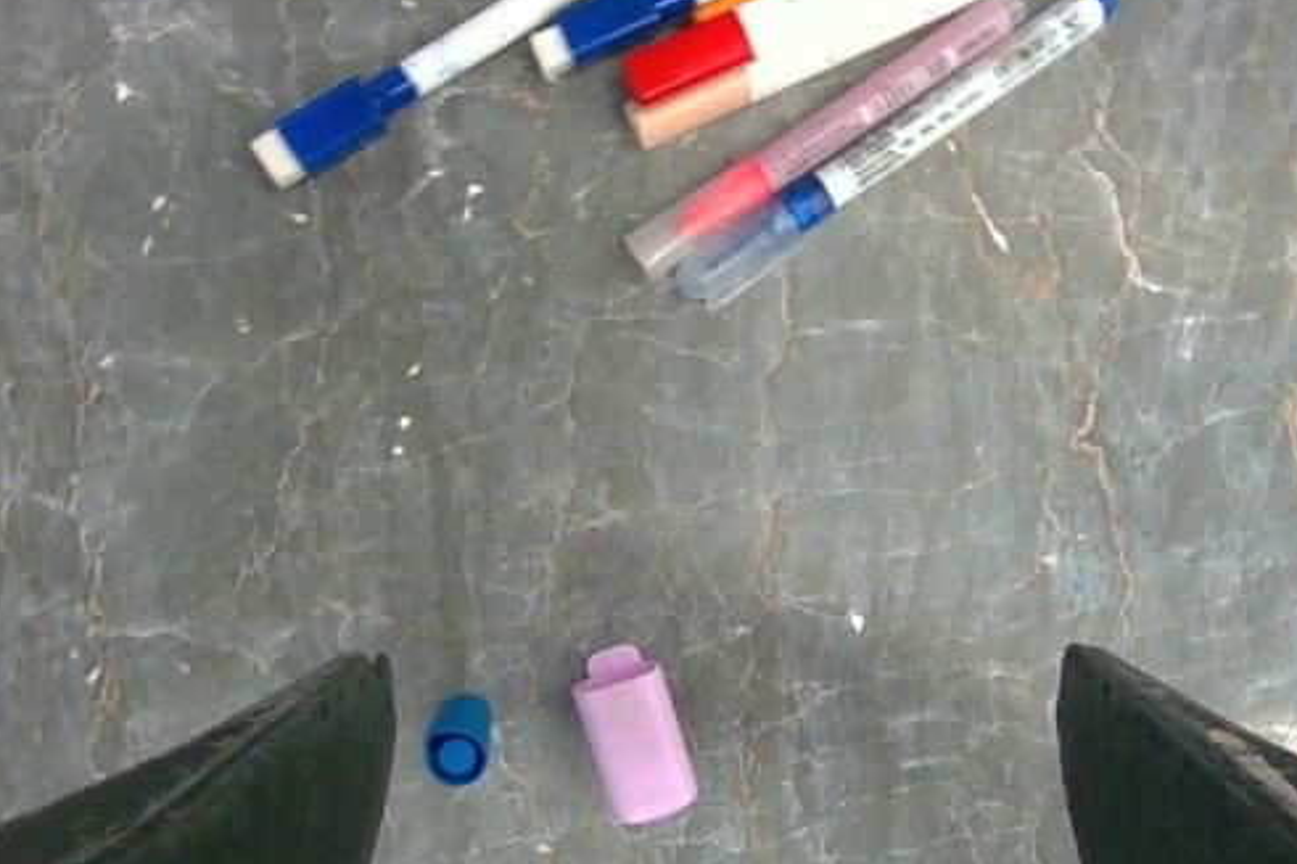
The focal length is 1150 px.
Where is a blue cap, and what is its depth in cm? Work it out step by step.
Pixel: (334, 122)
Edges: (290, 151), (409, 82)
Size in pixels = √((409 - 290)² + (151 - 82)²) = 138 px
Physical size ≈ 3.2 cm
Distance = focal length × physical size / size in pixels = 1150 × 3.2 / 138 = 26.7 cm
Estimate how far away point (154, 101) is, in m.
0.271
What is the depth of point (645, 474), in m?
0.303
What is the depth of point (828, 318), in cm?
30.4
